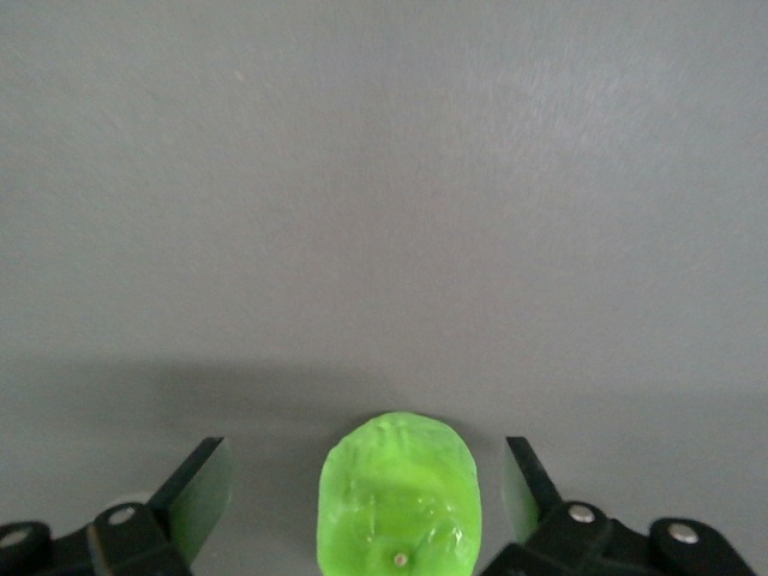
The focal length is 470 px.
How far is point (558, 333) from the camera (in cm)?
23.3
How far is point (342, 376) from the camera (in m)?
0.236
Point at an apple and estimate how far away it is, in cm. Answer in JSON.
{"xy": [400, 489], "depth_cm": 17.1}
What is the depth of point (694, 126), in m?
0.225
